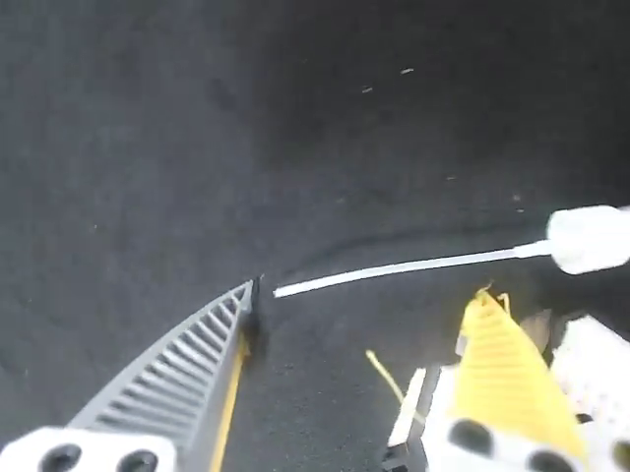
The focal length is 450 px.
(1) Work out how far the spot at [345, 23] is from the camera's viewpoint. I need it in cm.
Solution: 14 cm.
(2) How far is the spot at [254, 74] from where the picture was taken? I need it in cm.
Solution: 15 cm.
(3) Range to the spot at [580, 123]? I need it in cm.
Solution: 15 cm.
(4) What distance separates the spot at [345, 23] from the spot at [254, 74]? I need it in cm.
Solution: 3 cm.
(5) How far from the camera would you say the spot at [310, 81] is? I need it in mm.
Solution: 146 mm.
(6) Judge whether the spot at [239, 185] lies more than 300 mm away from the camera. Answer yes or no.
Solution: No.
